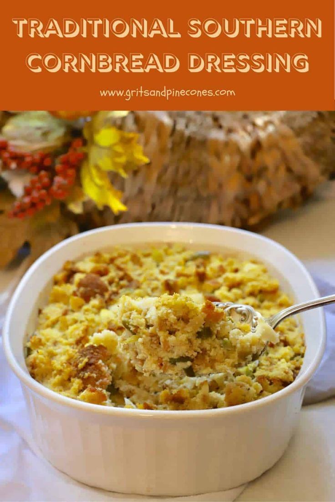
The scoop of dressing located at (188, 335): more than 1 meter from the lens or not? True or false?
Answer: false
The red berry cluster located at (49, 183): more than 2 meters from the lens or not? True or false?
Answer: false
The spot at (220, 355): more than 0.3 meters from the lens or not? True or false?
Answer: true
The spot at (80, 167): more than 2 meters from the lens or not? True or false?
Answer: false
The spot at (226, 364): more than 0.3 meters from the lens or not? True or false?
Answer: true
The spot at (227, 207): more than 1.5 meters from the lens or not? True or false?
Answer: false
